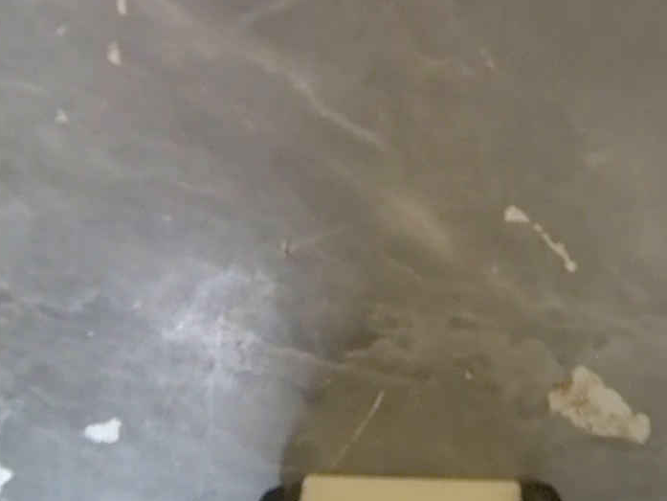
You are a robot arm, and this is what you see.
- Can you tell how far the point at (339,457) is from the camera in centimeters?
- 10.2 cm
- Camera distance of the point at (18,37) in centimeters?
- 8.4 cm
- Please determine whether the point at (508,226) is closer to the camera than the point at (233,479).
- yes
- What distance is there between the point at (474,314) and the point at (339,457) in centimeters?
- 3.0 cm
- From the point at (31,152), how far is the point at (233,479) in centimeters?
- 5.4 cm
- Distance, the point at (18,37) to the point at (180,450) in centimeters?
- 6.0 cm
